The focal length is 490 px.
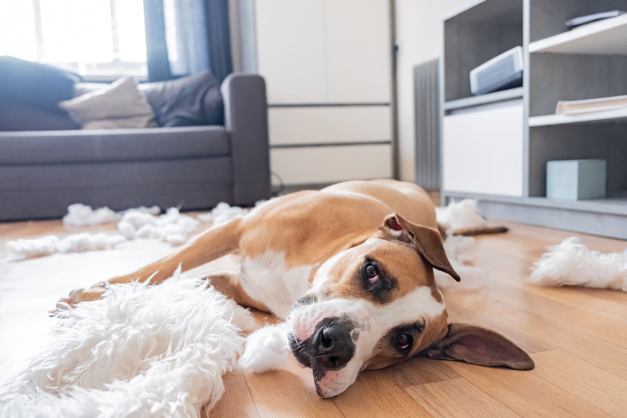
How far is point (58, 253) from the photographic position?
2340mm

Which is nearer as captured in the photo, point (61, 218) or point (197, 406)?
point (197, 406)

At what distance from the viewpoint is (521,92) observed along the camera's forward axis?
2.63 m

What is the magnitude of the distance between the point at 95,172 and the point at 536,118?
9.92 ft

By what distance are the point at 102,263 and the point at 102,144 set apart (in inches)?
72.7

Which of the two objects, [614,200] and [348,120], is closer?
[614,200]

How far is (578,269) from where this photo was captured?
157 cm

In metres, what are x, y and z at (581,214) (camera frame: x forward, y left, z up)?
(2.38, -1.31, -0.03)

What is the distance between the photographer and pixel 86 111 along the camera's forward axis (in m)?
4.16

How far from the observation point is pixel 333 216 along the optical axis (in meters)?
1.33

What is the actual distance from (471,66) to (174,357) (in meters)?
3.10

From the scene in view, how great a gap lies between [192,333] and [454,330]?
0.55 metres

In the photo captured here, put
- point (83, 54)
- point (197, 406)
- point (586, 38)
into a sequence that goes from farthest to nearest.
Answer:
point (83, 54) → point (586, 38) → point (197, 406)

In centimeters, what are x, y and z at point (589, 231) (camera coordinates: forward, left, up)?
(233, -133, -11)

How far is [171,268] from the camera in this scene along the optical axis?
1396 mm

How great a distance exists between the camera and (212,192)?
390 centimetres

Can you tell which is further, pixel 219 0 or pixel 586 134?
pixel 219 0

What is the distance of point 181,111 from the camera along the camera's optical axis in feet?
14.3

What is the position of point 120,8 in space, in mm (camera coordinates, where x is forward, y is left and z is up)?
(5402, 2143, 2228)

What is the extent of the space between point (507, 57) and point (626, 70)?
645 millimetres

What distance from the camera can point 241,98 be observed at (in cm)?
387

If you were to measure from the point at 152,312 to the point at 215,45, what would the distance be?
486 cm

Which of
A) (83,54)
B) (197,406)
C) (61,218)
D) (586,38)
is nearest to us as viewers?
(197,406)
